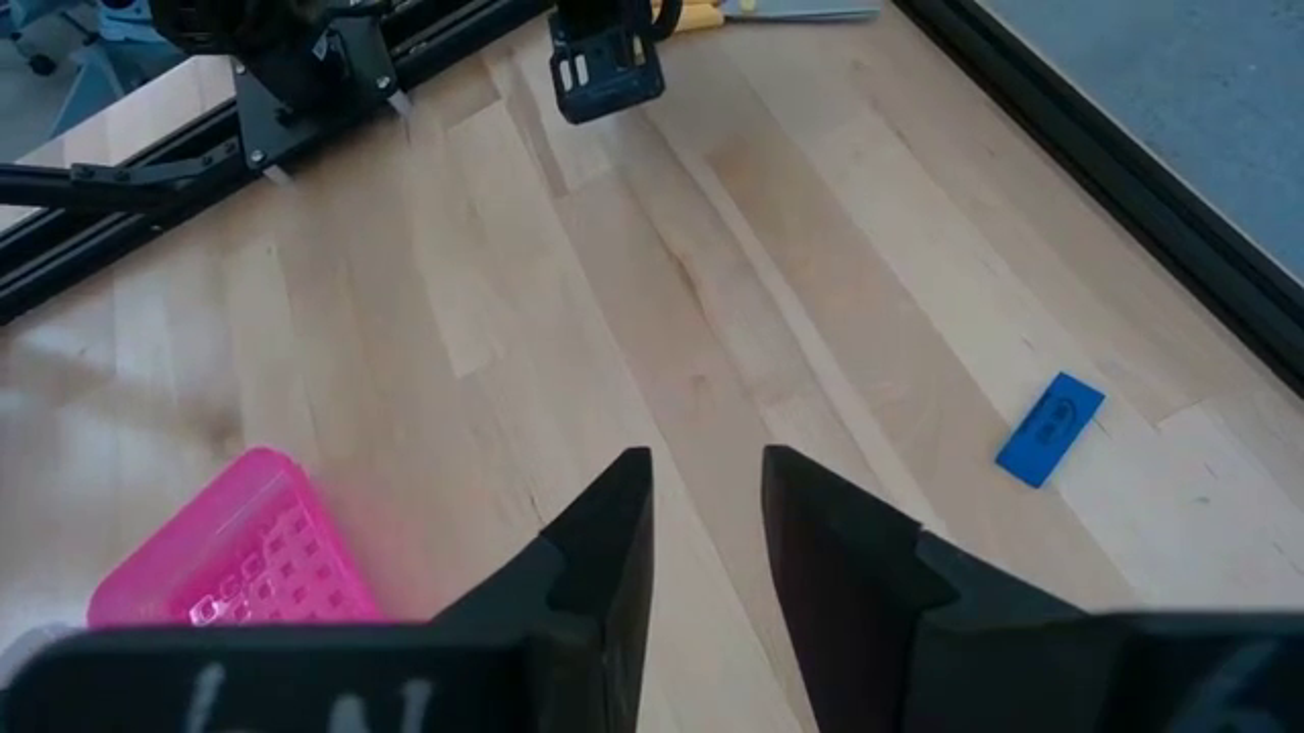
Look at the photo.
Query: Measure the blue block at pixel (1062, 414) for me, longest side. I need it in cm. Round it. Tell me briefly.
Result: Along its longest axis, the blue block at pixel (1062, 414) measures 5cm.
